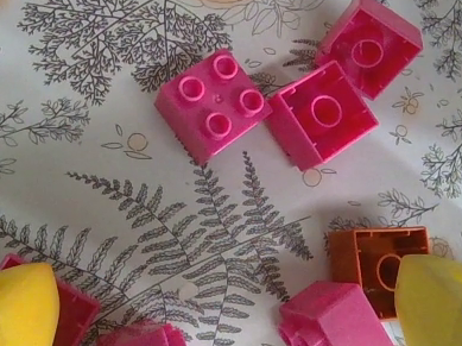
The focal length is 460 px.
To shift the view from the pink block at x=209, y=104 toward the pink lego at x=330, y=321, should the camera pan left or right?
right
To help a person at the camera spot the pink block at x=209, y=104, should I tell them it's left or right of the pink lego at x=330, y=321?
left
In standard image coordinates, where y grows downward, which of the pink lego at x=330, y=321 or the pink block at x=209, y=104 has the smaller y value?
the pink block
